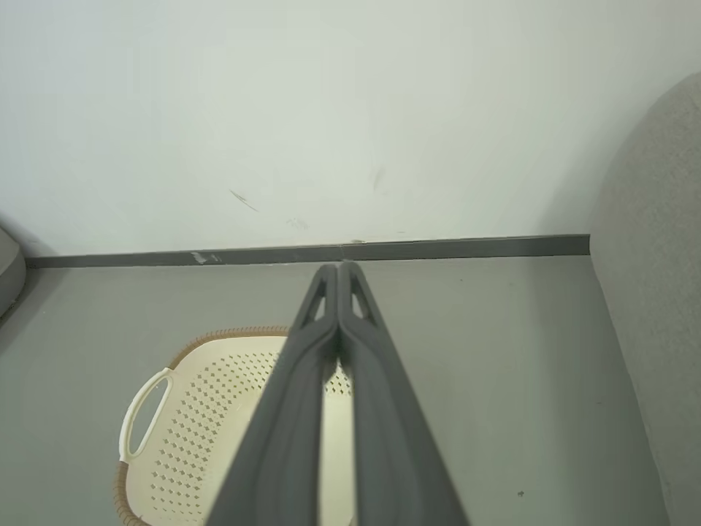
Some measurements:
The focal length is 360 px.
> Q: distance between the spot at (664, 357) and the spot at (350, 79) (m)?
0.408 m
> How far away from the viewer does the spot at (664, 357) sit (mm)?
301 mm
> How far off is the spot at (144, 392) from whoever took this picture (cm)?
41.0 cm
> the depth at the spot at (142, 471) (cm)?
38.7 cm
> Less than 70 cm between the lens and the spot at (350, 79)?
yep
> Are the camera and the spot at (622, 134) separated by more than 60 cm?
nope
